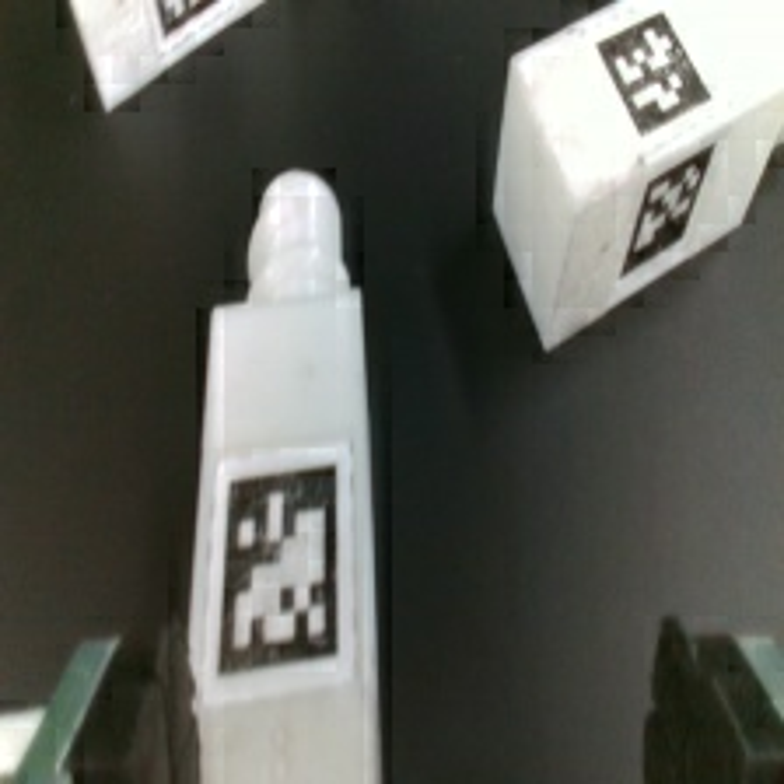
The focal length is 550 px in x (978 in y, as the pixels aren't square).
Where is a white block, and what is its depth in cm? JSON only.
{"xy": [638, 134], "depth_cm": 12.7}
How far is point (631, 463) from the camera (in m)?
0.136
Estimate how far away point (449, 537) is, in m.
0.132
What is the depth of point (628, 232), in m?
0.135
